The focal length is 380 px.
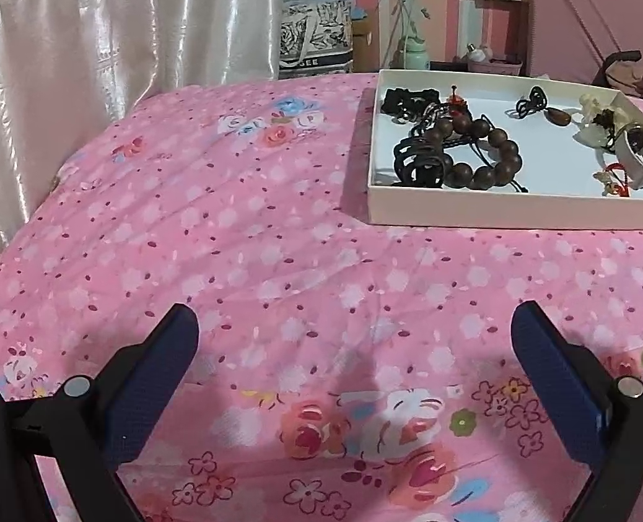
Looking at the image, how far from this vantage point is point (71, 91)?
0.355 m

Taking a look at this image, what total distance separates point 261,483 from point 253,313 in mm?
105

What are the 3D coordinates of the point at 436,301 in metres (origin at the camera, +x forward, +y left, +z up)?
(0.226, -0.069, -0.026)

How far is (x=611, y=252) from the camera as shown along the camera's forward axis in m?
0.228

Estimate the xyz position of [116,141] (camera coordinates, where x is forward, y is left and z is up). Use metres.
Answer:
(0.401, 0.251, 0.134)

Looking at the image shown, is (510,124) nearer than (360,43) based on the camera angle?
Yes

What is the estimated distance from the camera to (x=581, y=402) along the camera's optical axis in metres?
0.066

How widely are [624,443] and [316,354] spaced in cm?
17.2

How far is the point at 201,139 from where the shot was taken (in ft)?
1.213

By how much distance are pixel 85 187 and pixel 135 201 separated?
0.094m

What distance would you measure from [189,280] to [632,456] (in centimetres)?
25.2

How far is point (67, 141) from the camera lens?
14.89 inches

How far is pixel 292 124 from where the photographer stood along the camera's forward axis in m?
0.382

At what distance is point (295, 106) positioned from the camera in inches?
16.03

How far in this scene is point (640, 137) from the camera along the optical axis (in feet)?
0.920

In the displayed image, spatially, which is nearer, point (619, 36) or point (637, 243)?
point (637, 243)

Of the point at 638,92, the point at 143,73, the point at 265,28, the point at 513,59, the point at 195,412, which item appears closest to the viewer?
the point at 195,412

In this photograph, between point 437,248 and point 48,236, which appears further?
point 48,236

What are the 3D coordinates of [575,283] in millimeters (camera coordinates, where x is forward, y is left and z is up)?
(216, -167, -21)

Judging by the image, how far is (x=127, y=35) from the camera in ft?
1.382

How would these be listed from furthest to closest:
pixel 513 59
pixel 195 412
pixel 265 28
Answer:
pixel 513 59
pixel 265 28
pixel 195 412

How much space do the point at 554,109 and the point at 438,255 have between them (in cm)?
28.2

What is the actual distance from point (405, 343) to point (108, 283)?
19.8 centimetres
